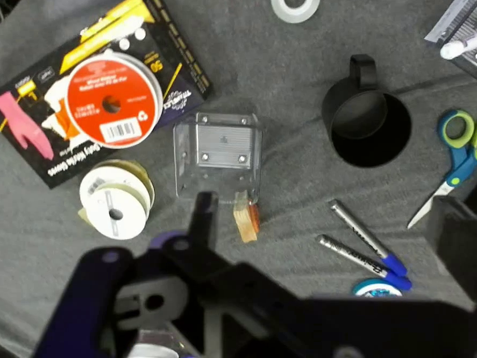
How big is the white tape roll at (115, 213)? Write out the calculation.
Actual size ≈ 8.6 cm
Edges: (100, 186), (129, 238)
Size in the image = √((129 - 100)² + (238 - 186)²) = 60 px
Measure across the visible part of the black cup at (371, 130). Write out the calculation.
Actual size ≈ 11.2 cm
Edges: (338, 81), (391, 160)
Size in the image = √((391 - 338)² + (160 - 81)²) = 95 px
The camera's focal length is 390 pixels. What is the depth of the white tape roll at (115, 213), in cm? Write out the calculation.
Distance = focal length × actual size / size in the image = 390 × 8.6 / 60 = 55.9 cm
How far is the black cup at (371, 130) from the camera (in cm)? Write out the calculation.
Distance = focal length × actual size / size in the image = 390 × 11.2 / 95 = 46.0 cm
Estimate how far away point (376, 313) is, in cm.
9.1
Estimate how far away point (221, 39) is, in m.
0.480
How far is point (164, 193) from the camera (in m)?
0.576
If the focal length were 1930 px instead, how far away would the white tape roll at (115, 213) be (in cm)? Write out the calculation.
Distance = focal length × actual size / size in the image = 1930 × 8.6 / 60 = 276.6 cm
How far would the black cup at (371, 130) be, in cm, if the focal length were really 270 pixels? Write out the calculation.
Distance = focal length × actual size / size in the image = 270 × 11.2 / 95 = 31.8 cm
